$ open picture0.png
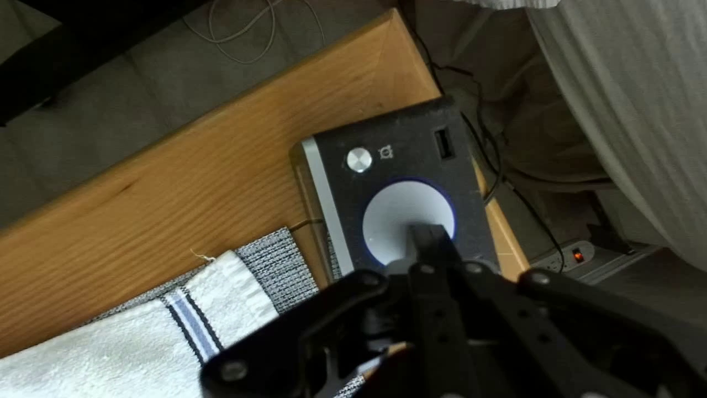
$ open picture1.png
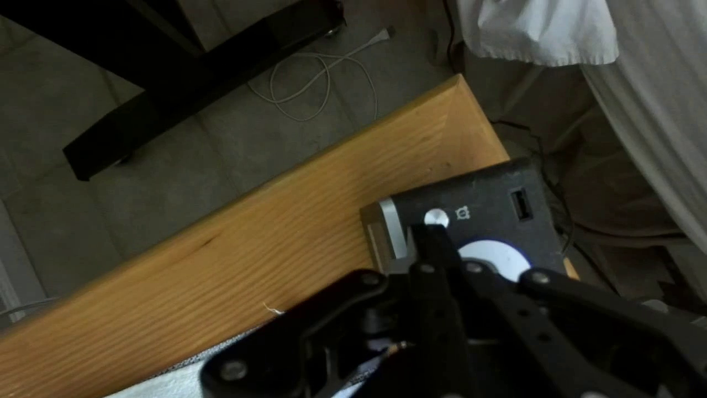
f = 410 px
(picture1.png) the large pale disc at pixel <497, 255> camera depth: 169mm
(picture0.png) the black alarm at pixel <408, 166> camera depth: 170mm
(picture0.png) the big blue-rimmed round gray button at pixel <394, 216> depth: 170mm
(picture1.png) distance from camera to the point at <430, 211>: 174mm
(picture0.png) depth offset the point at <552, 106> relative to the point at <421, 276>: 487mm
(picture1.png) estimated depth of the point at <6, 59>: 982mm
